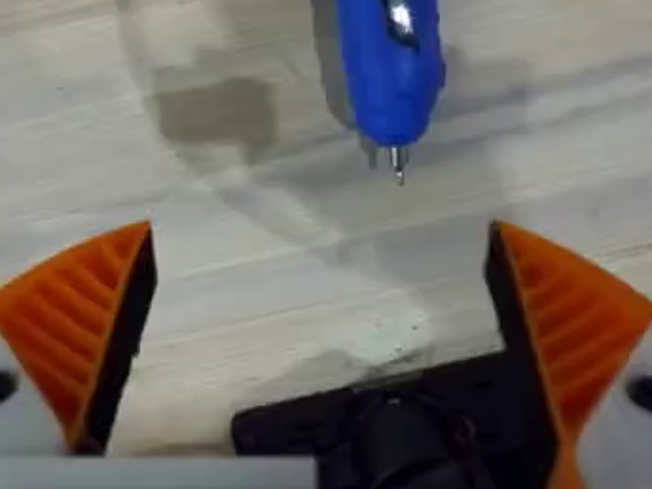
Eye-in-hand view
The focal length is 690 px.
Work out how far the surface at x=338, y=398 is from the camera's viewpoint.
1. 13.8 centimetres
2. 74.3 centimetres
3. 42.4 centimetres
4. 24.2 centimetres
3
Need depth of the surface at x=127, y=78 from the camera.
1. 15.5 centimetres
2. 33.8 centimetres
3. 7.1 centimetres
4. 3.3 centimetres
2
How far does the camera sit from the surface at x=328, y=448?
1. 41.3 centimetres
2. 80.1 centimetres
1
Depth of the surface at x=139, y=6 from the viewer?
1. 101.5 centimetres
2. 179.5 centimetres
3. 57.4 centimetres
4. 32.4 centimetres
4
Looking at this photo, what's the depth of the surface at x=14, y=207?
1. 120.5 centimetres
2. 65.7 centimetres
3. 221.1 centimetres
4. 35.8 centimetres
4
